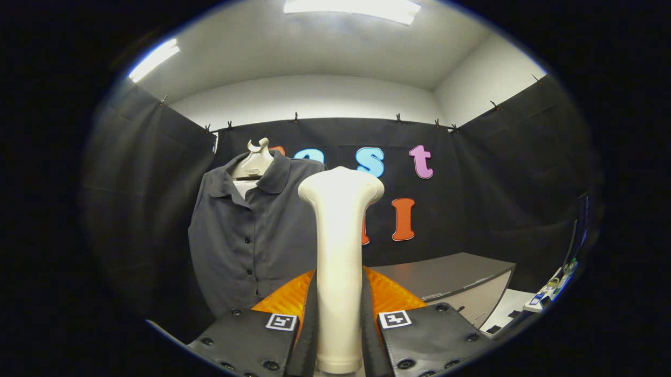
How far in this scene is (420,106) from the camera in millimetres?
1915

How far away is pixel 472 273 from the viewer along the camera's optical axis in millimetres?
346

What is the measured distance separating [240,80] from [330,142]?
2.042 m

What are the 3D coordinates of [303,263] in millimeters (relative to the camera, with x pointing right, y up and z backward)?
(-78, -205, -382)

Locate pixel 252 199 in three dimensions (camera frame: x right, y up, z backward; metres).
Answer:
(-0.227, -0.031, -0.446)

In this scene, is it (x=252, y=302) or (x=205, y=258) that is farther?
(x=205, y=258)

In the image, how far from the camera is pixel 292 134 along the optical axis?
1296mm

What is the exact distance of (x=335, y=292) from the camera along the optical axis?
95 millimetres

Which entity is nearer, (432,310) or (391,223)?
(432,310)

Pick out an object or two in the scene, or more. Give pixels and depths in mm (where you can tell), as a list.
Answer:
- grey table (447, 276): 388 mm
- garment steamer (340, 255): 115 mm
- pale hanger (254, 160)
- dark grey shirt (248, 233): 407 mm

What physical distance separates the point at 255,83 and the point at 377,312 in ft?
8.649

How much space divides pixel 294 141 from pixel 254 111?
0.896 meters

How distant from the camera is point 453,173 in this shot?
4.042 ft

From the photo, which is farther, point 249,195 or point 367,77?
point 367,77

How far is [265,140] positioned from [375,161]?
0.880 metres

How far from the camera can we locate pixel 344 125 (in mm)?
1321

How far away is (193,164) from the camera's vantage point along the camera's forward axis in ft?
3.232

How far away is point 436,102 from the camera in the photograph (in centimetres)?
199.1
